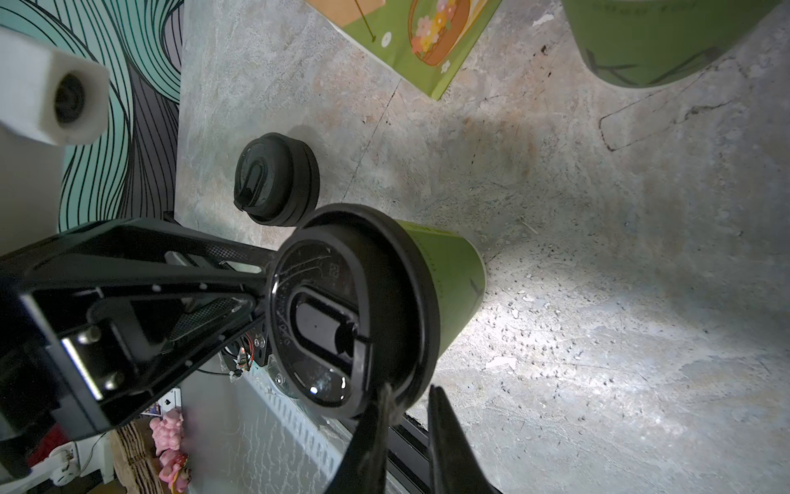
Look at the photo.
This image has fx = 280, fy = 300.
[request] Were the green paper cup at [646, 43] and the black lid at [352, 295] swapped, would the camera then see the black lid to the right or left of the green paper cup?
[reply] right
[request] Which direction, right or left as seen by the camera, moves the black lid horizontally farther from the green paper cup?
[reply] left
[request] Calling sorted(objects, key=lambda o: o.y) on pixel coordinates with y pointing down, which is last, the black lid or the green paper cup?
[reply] the black lid
